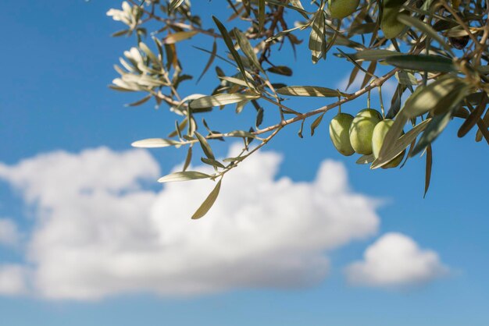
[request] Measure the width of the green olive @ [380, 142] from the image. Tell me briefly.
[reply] Roughly 18 millimetres.
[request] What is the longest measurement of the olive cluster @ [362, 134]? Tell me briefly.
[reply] Estimated 44 millimetres.
